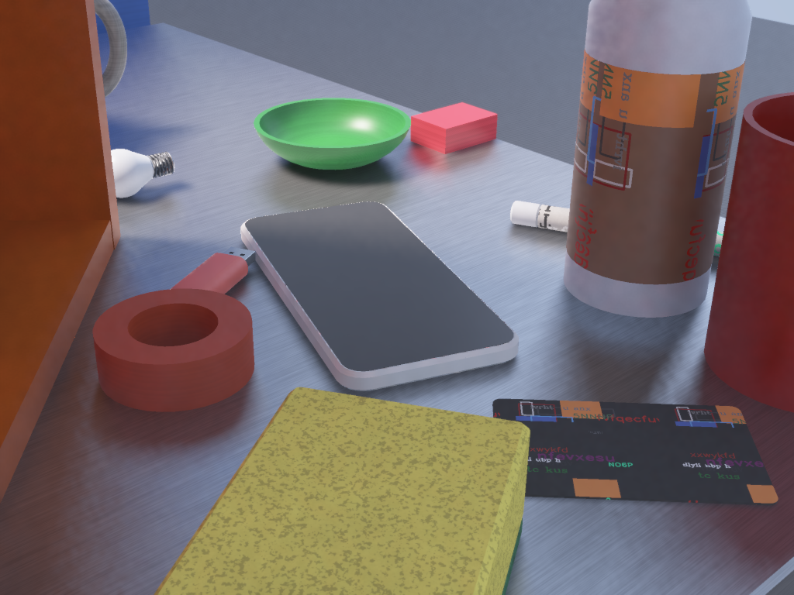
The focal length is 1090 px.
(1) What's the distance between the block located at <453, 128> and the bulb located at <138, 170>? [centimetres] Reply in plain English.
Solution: It comes to 17.5 cm.
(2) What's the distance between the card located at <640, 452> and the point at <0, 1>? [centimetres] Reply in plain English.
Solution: It comes to 30.4 cm.
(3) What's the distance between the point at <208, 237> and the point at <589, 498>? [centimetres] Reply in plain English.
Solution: It comes to 24.0 cm.
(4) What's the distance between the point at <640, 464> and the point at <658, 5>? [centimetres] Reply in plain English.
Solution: It comes to 16.2 cm.
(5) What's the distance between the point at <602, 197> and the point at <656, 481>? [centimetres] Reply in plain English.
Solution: It comes to 12.8 cm.
